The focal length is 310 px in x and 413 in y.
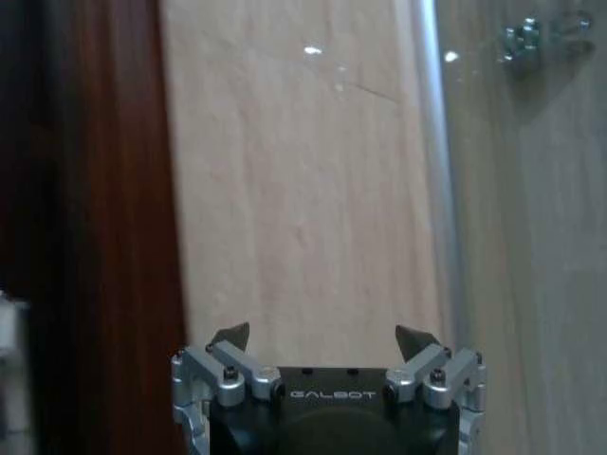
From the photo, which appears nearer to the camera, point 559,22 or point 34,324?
point 34,324

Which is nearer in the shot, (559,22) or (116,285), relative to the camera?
(116,285)

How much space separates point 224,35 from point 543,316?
1.890 ft

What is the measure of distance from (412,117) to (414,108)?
0.018m

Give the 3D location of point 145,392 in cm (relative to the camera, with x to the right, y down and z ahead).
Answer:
(-12.0, 9.1, 22.8)

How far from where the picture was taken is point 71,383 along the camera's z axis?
0.252 metres

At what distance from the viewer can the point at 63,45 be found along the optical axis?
0.226m

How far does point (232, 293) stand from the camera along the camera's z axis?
303 mm

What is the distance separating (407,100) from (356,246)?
0.853 feet

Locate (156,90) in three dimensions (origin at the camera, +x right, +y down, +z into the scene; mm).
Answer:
(-121, -84, 249)

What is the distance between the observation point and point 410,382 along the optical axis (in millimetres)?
121

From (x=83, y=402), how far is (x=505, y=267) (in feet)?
2.014

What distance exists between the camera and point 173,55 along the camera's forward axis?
0.281m

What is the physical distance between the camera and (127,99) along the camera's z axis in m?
0.236

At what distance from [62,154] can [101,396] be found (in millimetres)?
140

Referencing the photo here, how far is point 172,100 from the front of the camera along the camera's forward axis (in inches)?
10.92

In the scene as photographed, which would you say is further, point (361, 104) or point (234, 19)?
point (361, 104)

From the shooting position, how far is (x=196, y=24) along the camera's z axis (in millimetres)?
299

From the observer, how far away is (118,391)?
0.220 m

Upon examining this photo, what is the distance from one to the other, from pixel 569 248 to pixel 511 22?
1.000ft

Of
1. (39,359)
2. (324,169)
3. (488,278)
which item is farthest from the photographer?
(488,278)

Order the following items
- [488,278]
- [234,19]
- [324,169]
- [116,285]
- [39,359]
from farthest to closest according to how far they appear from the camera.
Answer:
1. [488,278]
2. [324,169]
3. [234,19]
4. [39,359]
5. [116,285]

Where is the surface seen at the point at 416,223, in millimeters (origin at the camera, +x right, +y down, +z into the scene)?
(196, -8, 549)
